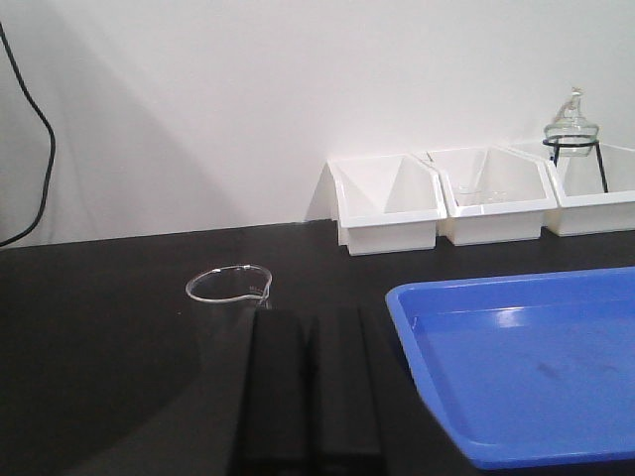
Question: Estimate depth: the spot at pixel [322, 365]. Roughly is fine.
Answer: The distance between the lens and the spot at pixel [322, 365] is 9 cm.

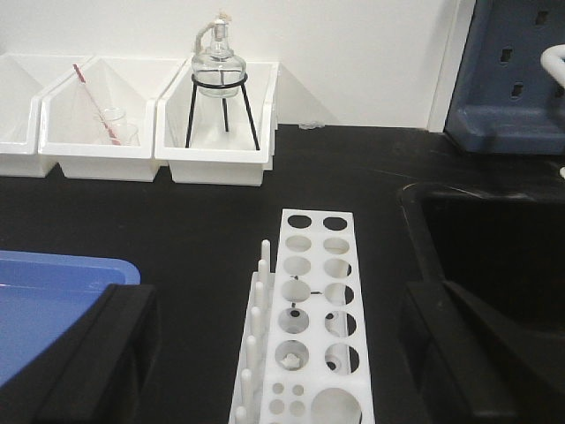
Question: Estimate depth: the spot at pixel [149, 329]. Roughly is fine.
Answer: The distance between the lens and the spot at pixel [149, 329] is 11 cm.

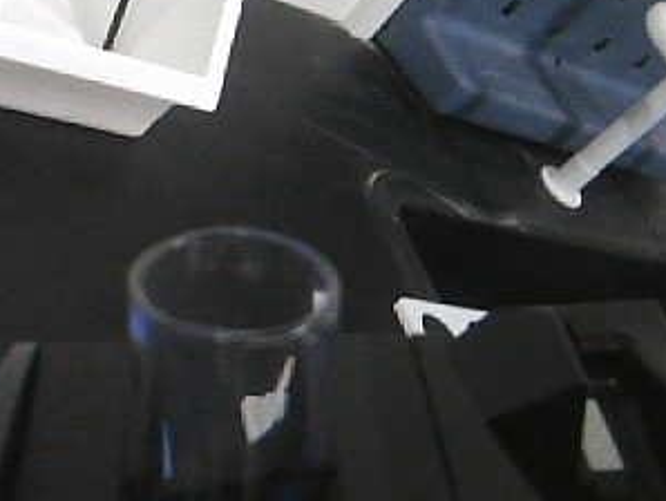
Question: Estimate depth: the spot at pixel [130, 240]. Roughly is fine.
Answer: The distance between the lens and the spot at pixel [130, 240] is 59 cm.

